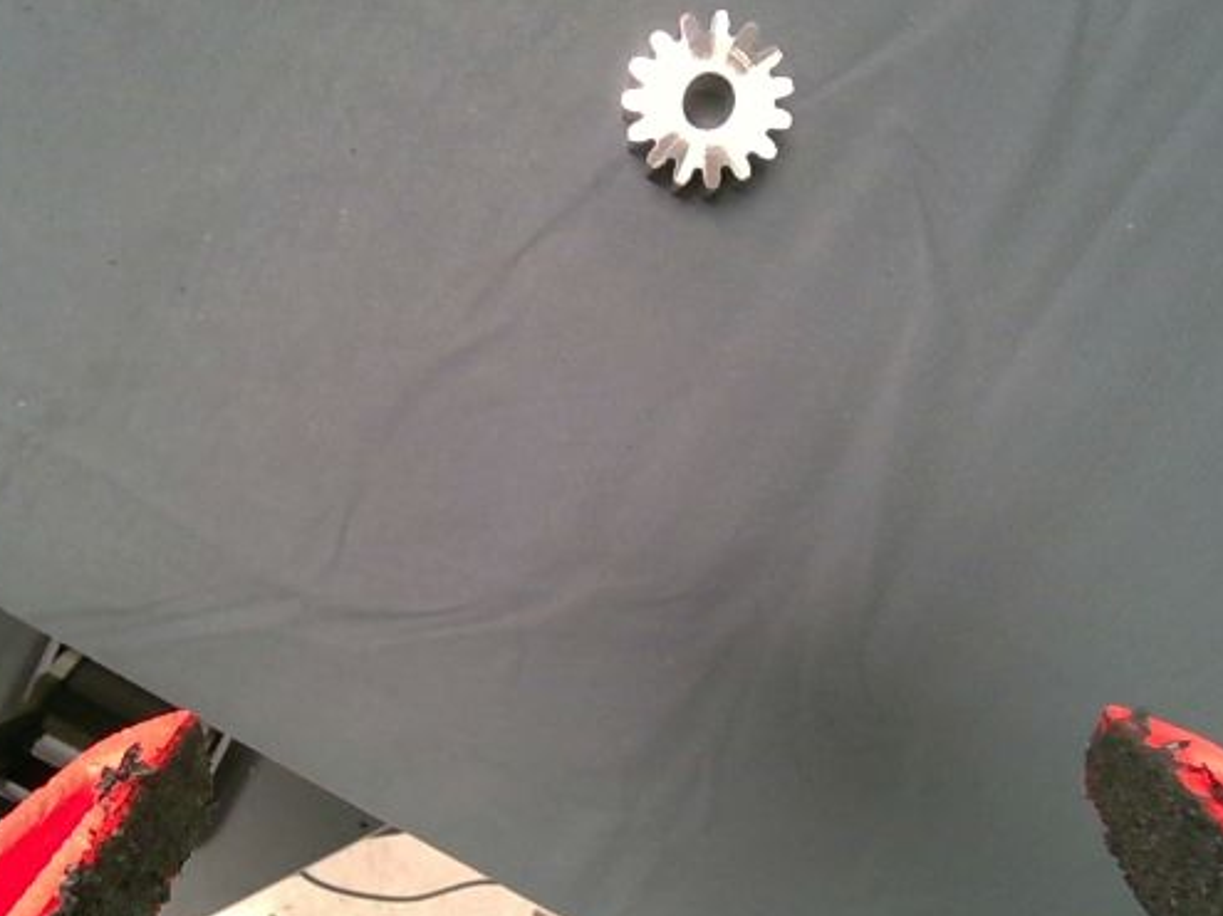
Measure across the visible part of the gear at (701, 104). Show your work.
Physical size ~ 4.7 cm
Edge pixels: (649, 147), (772, 47)
Size in the image = sqrt((772 - 649)**2 + (147 - 47)**2) = 159 px
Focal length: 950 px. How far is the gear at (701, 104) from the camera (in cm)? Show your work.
Depth = focal length * physical size / size in the image = 950 * 4.7 / 159 = 28.1 cm
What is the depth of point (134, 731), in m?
0.089
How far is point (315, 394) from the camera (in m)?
0.339
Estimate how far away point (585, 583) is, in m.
0.353
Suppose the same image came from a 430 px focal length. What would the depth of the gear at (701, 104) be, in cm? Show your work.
Depth = focal length * physical size / size in the image = 430 * 4.7 / 159 = 12.7 cm
